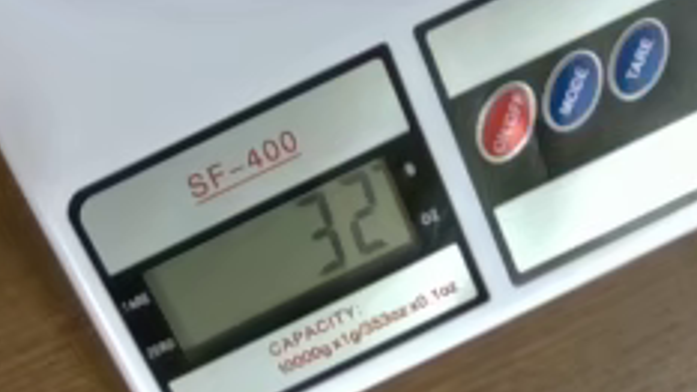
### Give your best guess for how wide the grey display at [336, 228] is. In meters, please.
Best guess: 0.017 meters.

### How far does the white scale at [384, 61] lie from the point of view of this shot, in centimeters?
It's 18.3 centimeters away.

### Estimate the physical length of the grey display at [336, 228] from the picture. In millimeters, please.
It comes to about 51 millimeters.

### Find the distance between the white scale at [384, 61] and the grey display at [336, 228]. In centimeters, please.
3.3 centimeters

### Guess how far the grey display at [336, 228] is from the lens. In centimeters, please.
Roughly 19.0 centimeters.

